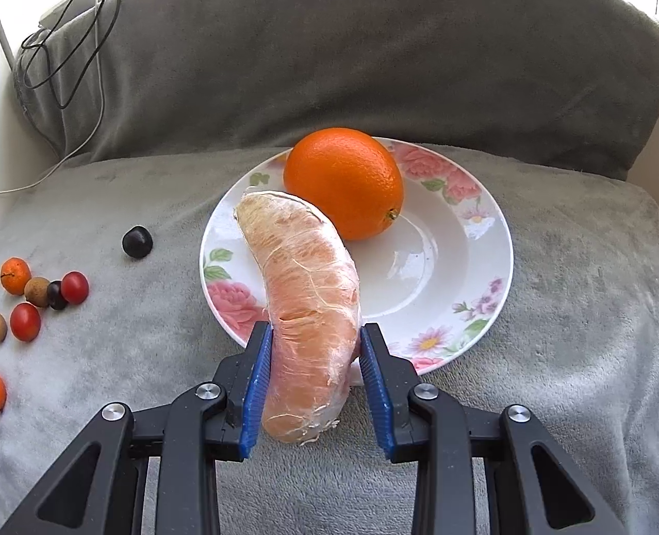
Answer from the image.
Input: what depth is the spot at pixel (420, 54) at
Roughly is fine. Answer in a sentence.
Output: That's 212 millimetres.
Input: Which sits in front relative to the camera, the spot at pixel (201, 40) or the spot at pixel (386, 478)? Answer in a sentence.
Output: The spot at pixel (386, 478) is closer to the camera.
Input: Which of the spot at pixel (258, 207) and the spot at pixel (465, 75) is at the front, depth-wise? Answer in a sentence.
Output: The spot at pixel (258, 207) is nearer.
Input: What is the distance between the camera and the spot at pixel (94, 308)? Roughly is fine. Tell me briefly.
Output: Looks like 190 millimetres.
